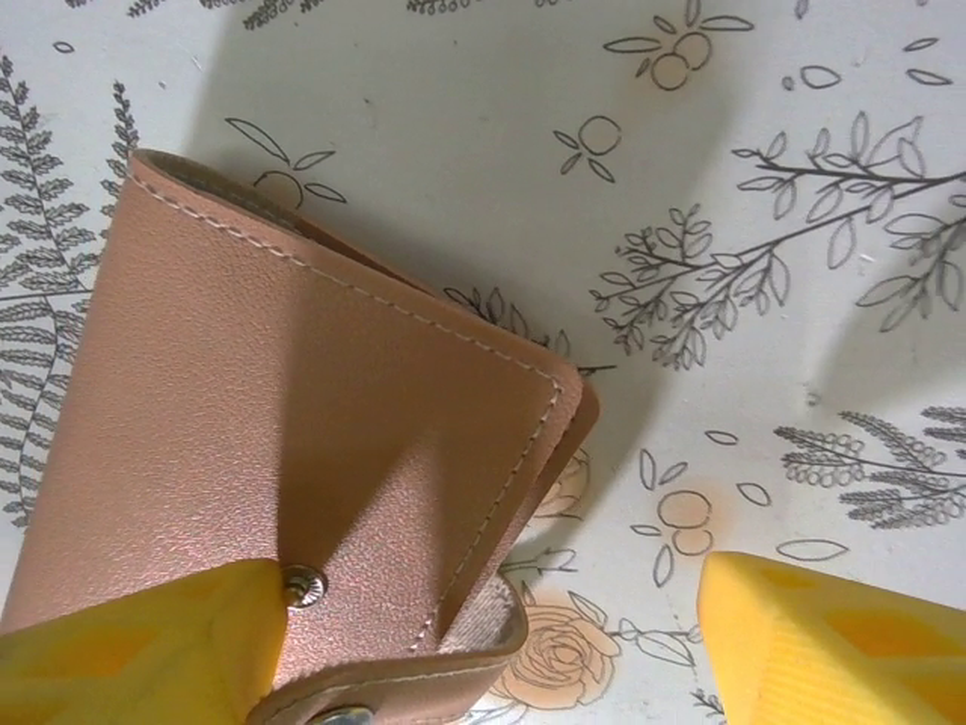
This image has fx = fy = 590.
Which way is the small metal stud located at (x=304, y=582) from the gripper, left or right?
(a) left
(b) right
(a) left
Which way is the tan-brown leather card holder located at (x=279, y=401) from the gripper, left or right?
(a) left
(b) right
(a) left
Up or down from the gripper's aim in the wrist cam: how far to the small metal stud located at (x=304, y=582)?
Up: 3 millimeters.
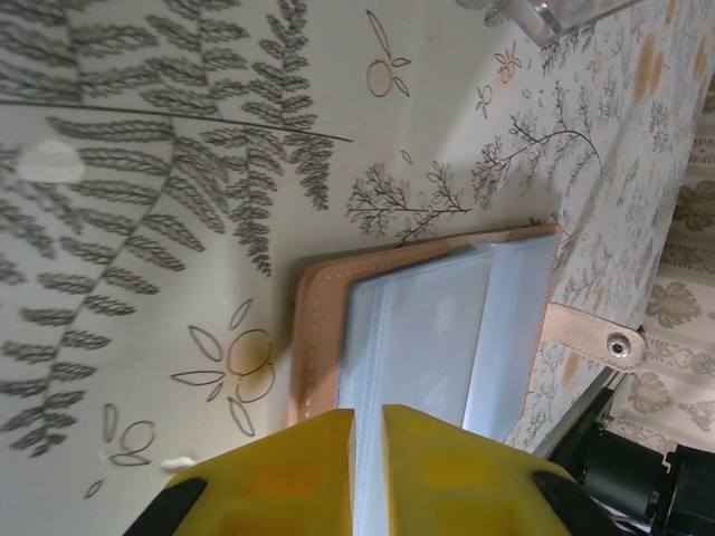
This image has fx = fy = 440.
Which way is the leather strap located at (x=582, y=332) from the gripper, left or right?
(a) right
(b) left
(a) right
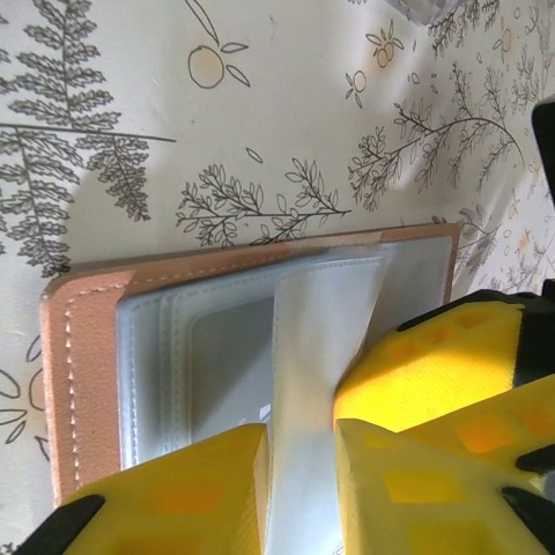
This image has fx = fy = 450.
Which way is the wallet from the gripper, left or right?
(a) right
(b) left
(b) left
